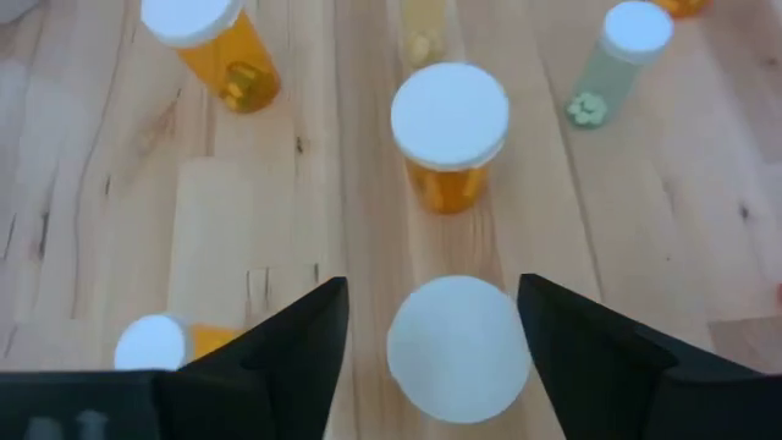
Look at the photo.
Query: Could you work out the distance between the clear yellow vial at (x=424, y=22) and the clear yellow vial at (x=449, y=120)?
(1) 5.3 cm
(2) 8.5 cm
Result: (2)
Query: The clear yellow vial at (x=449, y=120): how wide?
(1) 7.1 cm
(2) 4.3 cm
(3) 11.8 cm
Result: (2)
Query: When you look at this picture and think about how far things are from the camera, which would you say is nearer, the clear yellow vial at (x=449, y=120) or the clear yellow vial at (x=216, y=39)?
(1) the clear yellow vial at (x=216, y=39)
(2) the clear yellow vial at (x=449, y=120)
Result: (2)
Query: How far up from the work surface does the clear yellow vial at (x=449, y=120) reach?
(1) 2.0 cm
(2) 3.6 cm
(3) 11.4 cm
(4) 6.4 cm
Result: (4)
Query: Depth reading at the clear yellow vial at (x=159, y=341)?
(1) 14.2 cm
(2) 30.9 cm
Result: (1)
